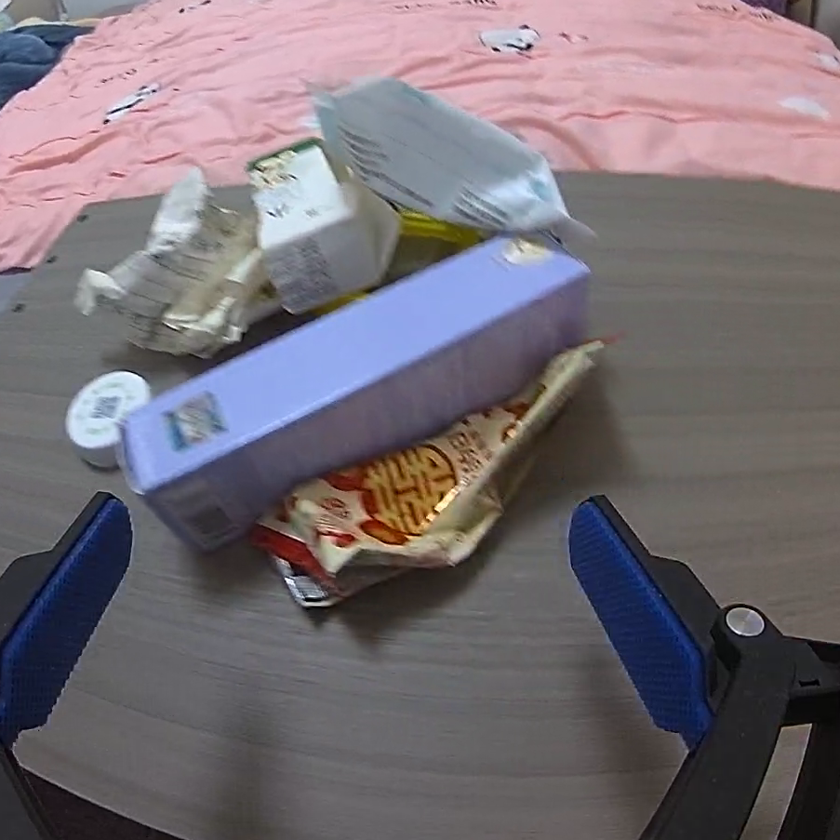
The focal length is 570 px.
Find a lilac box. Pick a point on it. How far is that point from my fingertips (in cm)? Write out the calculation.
Where the fingertips would meet: at (357, 500), depth: about 12.9 cm
Lilac box: at (352, 390), depth: about 15.3 cm
Forward = object depth - fingertip depth = 15.3 - 12.9 = 2.4 cm
Right of the fingertips: about -0.1 cm
Down from the fingertips: about -2.4 cm
Distance = sqrt(forward^2 + right^2 + down^2) = sqrt(2.4^2 + (-0.1)^2 + (-2.4)^2) = 3.4 cm
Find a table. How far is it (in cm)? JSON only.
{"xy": [770, 418], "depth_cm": 16.5}
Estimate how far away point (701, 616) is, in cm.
6.9
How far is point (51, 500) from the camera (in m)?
0.195
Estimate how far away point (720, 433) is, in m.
0.167
